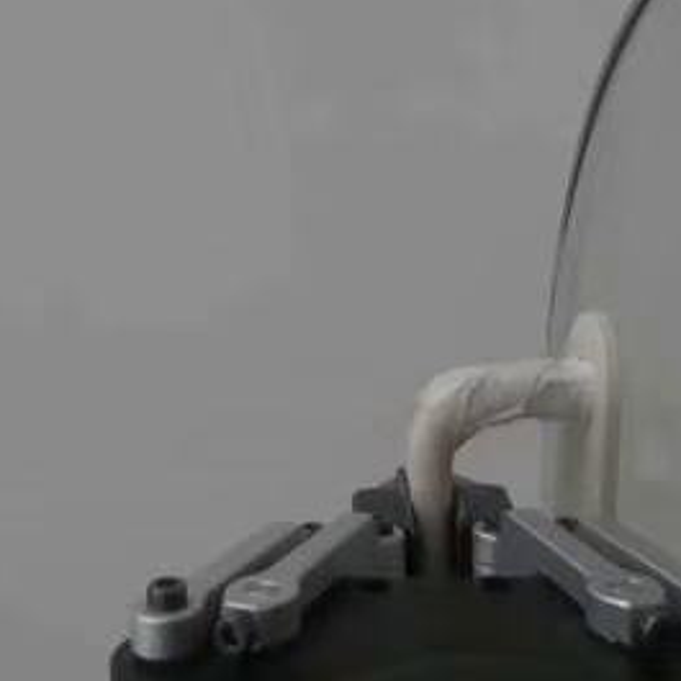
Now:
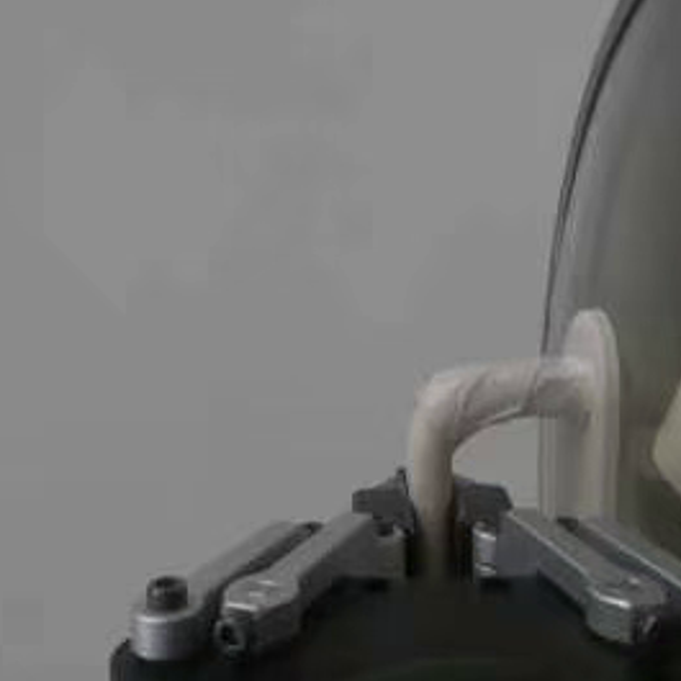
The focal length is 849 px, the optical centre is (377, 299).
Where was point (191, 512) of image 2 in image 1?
[320, 465]
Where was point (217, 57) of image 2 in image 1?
[371, 32]
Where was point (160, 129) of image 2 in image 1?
[314, 97]
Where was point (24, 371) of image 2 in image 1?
[172, 318]
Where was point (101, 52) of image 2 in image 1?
[265, 24]
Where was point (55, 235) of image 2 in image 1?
[210, 190]
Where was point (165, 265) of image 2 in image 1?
[311, 224]
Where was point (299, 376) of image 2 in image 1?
[431, 336]
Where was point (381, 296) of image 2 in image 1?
[513, 263]
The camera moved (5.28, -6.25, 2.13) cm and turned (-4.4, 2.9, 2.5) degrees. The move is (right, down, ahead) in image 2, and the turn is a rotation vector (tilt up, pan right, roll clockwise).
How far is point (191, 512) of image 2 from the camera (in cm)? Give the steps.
In image 1: (320, 465)
Lens distortion: small
With the camera's turn undone = (320, 465) rotated by (4.4, -2.9, -2.5) degrees = (283, 402)
Disparity in y = 402 - 512 = -110 px
Pixels from centre = 402 - 299 = 103 px
Depth = (focal length · move down - pixels from centre · move ahead) / disparity = (849 · (-6.25) - 103 · 2.13) / (-110) = (-5306.25 - 219.39) / (-110) = -5525.64 / (-110) = 50.2 cm
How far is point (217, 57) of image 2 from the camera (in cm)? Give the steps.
In image 1: (371, 32)
Lens distortion: small
With the camera's turn undone = (371, 32) rotated by (4.4, -2.9, -2.5) degrees = (314, -41)
Disparity in y = -41 - 57 = -98 px
Pixels from centre = -41 - 299 = -340 px
Depth = (focal length · move down - pixels from centre · move ahead) / disparity = (849 · (-6.25) - (-340) · 2.13) / (-98) = (-5306.25 - (-724.2)) / (-98) = -4582.05 / (-98) = 46.8 cm
